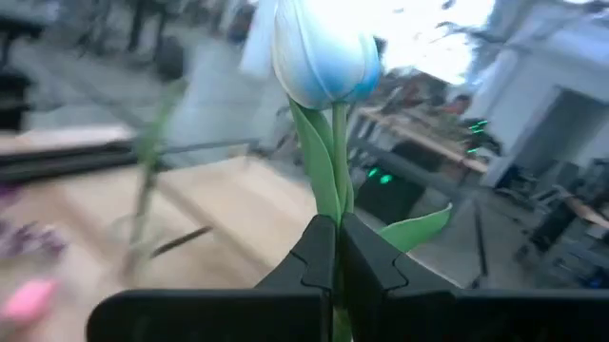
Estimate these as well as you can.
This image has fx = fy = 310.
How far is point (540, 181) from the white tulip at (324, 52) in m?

4.70m.

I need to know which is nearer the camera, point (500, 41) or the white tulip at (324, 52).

The white tulip at (324, 52).

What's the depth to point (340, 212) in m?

0.11m.

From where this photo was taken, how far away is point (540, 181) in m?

3.79m.

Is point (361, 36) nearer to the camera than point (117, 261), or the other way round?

Point (361, 36).

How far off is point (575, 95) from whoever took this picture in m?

3.49m.

